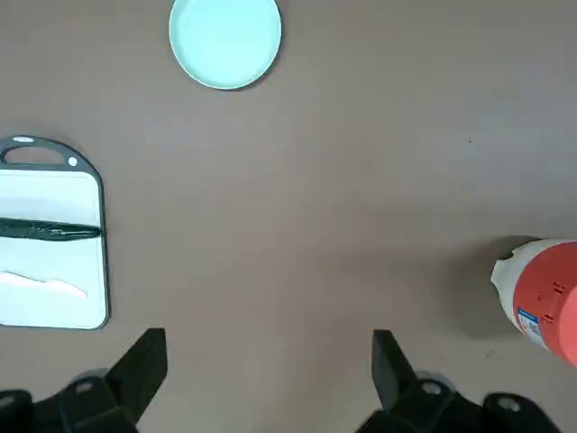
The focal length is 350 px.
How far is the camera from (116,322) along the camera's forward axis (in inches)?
26.76

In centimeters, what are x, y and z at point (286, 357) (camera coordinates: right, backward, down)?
(-0.7, -67.4, 26.3)

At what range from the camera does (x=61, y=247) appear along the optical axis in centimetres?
65.5

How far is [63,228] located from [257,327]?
1.321 ft

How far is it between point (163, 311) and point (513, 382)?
2.237 feet

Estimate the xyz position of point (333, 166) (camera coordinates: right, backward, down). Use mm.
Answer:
(76, -614, -97)

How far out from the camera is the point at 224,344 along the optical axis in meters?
0.676

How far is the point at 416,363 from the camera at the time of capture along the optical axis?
663 millimetres

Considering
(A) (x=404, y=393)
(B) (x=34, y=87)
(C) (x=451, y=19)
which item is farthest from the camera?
(B) (x=34, y=87)

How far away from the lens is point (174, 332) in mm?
677

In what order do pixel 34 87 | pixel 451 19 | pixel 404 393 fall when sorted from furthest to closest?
pixel 34 87
pixel 451 19
pixel 404 393

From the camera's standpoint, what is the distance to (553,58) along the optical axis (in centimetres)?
57.1

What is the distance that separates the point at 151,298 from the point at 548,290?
655 mm

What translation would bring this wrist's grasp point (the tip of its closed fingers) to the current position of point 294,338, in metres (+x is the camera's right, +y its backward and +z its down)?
(0.017, -0.511, 0.173)

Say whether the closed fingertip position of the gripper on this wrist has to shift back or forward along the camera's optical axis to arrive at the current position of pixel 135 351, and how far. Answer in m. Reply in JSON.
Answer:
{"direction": "back", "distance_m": 0.036}

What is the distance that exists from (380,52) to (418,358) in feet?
1.827

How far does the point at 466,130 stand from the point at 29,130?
77.6cm

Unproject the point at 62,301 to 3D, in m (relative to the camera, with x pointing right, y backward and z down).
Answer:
(-0.441, -0.672, 0.156)

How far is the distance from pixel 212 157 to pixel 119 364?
541mm

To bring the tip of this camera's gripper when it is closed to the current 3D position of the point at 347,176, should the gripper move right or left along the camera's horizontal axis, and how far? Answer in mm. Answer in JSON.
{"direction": "right", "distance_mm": 109}

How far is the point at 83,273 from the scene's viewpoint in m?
0.661

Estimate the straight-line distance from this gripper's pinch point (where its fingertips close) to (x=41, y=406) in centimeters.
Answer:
8.5

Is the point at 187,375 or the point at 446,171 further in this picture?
the point at 187,375

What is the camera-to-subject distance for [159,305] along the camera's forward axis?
26.36 inches

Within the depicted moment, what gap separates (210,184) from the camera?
0.629 meters

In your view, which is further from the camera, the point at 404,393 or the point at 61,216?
the point at 61,216

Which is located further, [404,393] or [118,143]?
[118,143]
